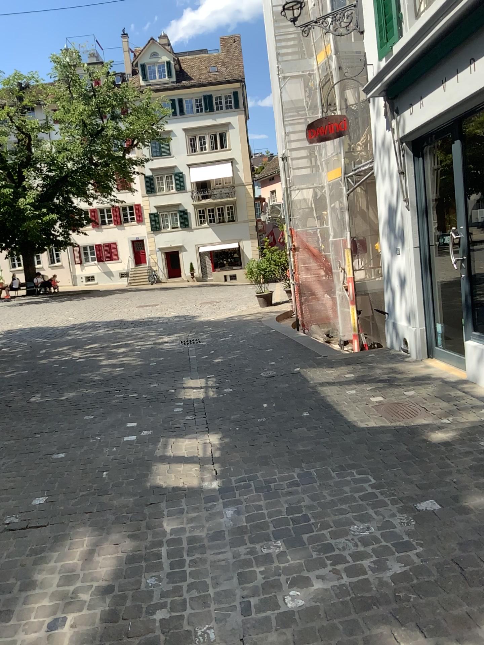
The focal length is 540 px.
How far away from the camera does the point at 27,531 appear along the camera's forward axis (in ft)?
9.98

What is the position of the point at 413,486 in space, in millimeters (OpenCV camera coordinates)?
(964, 938, 3062)

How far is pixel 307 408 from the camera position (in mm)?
4867

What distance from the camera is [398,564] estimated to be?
236 cm

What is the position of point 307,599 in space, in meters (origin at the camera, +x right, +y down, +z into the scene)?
(0.26, 1.14, 2.21)

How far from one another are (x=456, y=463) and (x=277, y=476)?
110cm

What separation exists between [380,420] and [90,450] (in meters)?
2.31

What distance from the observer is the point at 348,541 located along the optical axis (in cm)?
259

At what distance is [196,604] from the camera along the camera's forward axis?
2270 mm

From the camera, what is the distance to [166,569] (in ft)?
8.33

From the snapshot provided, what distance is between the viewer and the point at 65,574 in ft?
8.42

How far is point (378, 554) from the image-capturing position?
2.45 metres

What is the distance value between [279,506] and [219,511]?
0.35 meters

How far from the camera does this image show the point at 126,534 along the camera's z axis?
2916mm

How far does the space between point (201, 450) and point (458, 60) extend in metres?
3.80

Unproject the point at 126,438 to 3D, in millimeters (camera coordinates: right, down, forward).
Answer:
(-984, 992, 4555)
